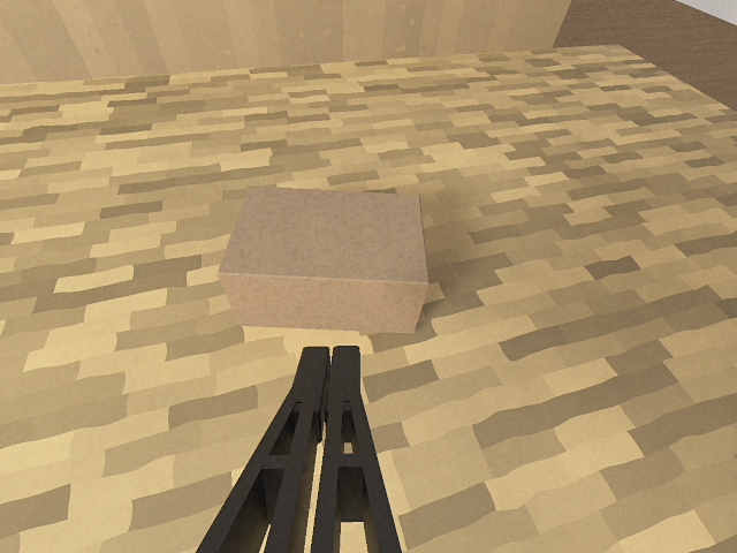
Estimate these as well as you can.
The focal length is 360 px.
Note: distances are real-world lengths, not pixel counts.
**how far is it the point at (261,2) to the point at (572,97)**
459mm

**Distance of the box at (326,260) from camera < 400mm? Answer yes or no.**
yes

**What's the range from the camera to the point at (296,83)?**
435mm

